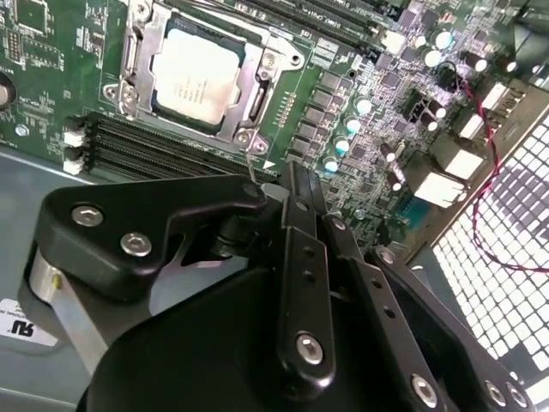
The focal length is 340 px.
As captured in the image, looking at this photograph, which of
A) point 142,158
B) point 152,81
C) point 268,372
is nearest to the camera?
point 268,372

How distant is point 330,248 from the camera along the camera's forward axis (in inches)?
4.41

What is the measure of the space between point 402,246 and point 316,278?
0.157 m

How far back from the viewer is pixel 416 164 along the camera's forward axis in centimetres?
20.7

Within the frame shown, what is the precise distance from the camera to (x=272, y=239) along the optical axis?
4.24 inches

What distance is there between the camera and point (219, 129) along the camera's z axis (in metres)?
0.205

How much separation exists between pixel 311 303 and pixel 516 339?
4.55 inches

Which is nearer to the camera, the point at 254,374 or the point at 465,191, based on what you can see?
the point at 254,374

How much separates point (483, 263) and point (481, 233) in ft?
0.052

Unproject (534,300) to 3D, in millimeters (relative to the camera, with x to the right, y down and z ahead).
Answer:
(106, 39, 136)

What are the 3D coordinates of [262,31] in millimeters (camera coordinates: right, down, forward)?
(-6, -90, 177)

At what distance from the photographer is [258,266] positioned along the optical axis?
0.305 ft

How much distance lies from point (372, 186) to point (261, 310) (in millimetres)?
169

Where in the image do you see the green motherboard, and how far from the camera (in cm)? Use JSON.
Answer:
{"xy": [51, 60], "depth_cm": 19.2}

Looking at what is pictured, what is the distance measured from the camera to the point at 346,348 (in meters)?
0.078

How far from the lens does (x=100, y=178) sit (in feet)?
0.763

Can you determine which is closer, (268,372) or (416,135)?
(268,372)

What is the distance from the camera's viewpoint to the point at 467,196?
0.628 feet
